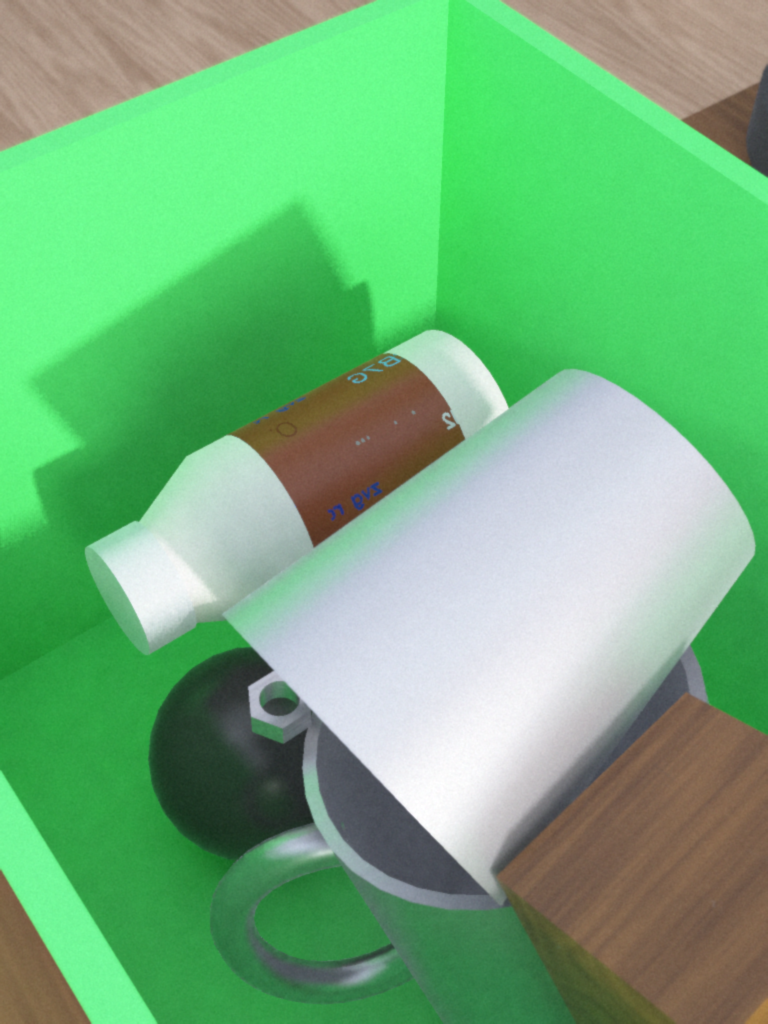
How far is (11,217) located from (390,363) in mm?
100

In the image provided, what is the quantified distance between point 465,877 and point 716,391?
5.70 inches

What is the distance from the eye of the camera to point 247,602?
0.23 m

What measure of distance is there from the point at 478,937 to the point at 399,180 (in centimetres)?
20.6

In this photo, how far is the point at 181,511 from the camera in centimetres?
30.2

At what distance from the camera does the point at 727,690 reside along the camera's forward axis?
0.37m

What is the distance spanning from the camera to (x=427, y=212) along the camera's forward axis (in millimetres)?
369

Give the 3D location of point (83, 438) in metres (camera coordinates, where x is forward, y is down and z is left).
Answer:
(0.341, -0.020, 0.081)

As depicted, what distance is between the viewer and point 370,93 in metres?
0.33

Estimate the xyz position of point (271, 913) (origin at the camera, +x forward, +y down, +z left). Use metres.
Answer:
(0.342, 0.108, 0.030)

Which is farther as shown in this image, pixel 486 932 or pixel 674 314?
pixel 674 314

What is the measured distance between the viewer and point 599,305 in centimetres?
33.1

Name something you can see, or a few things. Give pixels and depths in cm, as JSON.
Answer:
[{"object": "nut", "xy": [277, 724], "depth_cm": 26.9}, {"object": "cup", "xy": [508, 611], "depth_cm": 21.1}]

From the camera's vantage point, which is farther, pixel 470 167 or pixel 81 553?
pixel 81 553

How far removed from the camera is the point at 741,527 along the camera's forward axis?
229mm

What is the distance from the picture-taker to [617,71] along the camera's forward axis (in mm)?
2033

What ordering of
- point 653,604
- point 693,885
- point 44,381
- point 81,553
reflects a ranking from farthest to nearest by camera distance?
point 81,553 → point 44,381 → point 653,604 → point 693,885

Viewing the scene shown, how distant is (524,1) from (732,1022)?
2204 mm
